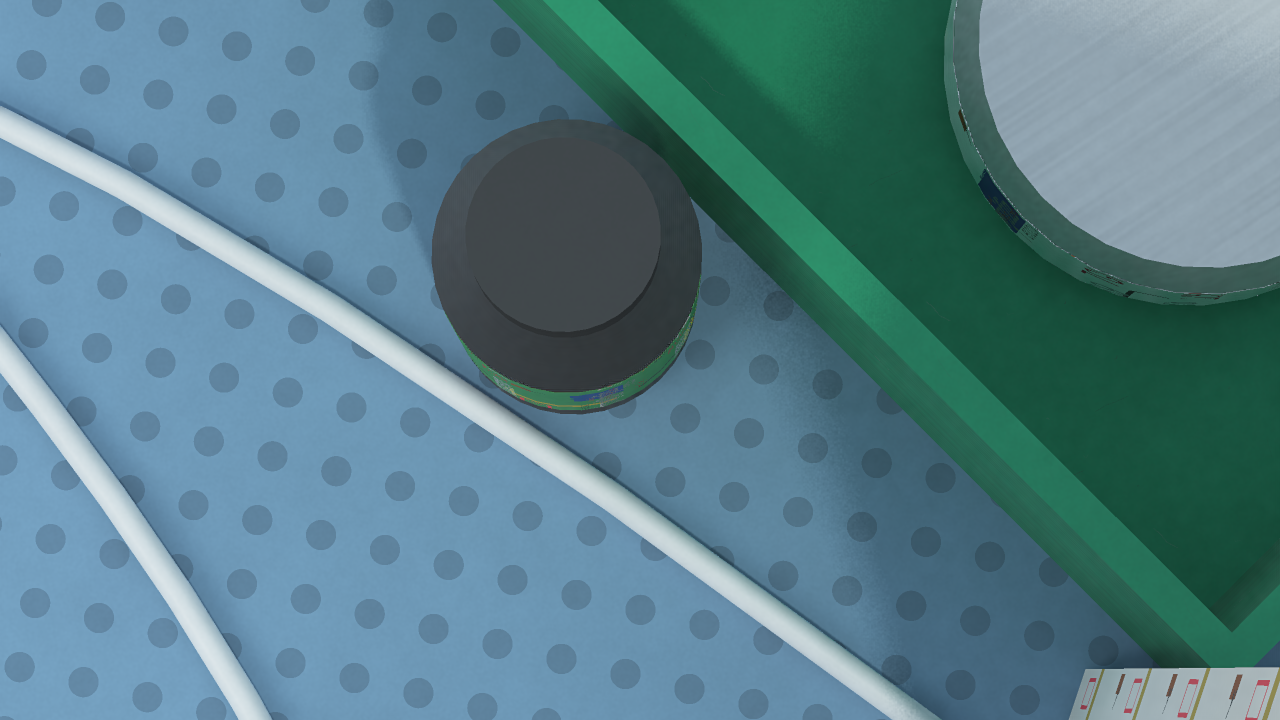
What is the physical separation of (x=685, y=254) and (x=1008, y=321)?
0.099m

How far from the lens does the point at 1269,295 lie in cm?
84.2

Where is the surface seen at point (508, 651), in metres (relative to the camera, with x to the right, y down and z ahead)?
(-0.023, 0.051, 0.841)

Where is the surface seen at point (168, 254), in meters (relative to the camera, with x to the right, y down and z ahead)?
(-0.083, -0.019, 0.845)

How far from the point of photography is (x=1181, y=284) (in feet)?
2.656

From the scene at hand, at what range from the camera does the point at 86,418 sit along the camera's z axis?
0.844 m

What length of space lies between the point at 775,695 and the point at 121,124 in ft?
0.502

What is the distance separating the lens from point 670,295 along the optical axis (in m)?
0.759

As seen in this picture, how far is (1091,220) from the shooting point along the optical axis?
807mm

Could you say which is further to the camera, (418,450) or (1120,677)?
(418,450)

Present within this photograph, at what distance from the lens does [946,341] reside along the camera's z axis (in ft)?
2.760

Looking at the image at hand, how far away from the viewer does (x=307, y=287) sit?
84.0 cm

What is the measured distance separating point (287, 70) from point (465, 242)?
0.346ft

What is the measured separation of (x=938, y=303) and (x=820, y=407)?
0.091 feet

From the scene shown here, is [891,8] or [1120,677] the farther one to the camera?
[891,8]

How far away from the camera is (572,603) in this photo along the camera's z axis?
84.1cm

